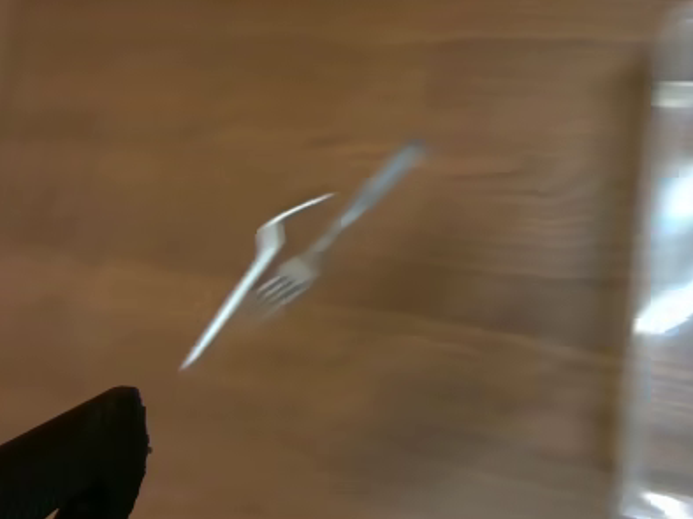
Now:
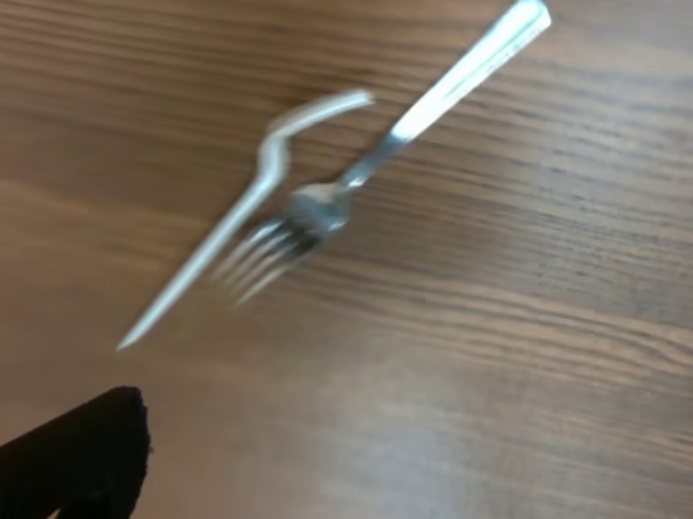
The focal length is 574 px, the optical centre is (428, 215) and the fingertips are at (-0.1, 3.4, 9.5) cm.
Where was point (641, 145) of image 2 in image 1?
[490, 215]
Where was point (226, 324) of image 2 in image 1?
[246, 347]
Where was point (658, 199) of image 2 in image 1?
[507, 248]
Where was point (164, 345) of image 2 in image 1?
[209, 363]
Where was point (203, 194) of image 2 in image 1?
[235, 264]
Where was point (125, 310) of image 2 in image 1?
[187, 340]
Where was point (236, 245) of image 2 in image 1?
[251, 295]
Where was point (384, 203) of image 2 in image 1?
[338, 263]
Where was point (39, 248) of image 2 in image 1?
[143, 302]
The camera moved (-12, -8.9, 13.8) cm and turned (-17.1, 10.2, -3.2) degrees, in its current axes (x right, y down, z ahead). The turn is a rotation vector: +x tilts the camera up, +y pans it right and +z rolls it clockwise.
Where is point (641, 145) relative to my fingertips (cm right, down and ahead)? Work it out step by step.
Match in image 1: (490, 215)
Lens distortion: small
Corrected for the turn = (490, 215) rotated by (17.1, -10.2, 3.2) degrees = (392, 39)
Disparity in x = 392 - 641 = -249 px
Pixels from centre = 392 - 428 = -36 px
Depth = (focal length * move right - pixels from centre * move ahead) / disparity = (574 * (-12) - (-36) * 13.8) / (-249) = (-6888 - (-496.8)) / (-249) = -6391.2 / (-249) = 25.7 cm
Right of the camera = (x - centre x) * depth / focal length = (641 - 428) * 25.7 / 574 = 9.5 cm
Down from the camera = (y - centre y) * depth / focal length = (145 - 215) * 25.7 / 574 = -3.1 cm
Offset = (right, down, depth) - fingertips = (9.5, -3.1, 25.7) - (-0.1, 3.4, 9.5) = (9.6, -6.5, 16.2) cm
Between the fingers? no
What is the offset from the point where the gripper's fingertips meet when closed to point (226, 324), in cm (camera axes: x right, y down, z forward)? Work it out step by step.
Match in image 1: (246, 347)
Lens distortion: small
Corrected for the turn = (246, 347) rotated by (17.1, -10.2, 3.2) degrees = (128, 162)
Disparity in y = 162 - 324 = -162 px
Pixels from centre = 162 - 215 = -53 px
Depth = (focal length * move down - pixels from centre * move ahead) / disparity = (574 * (-8.9) - (-53) * 13.8) / (-162) = (-5108.6 - (-731.4)) / (-162) = -4377.2 / (-162) = 27.0 cm
Right of the camera = (x - centre x) * depth / focal length = (226 - 428) * 27.0 / 574 = -9.5 cm
Down from the camera = (y - centre y) * depth / focal length = (324 - 215) * 27.0 / 574 = 5.1 cm
Offset = (right, down, depth) - fingertips = (-9.5, 5.1, 27.0) - (-0.1, 3.4, 9.5) = (-9.4, 1.7, 17.5) cm
Between the fingers? no
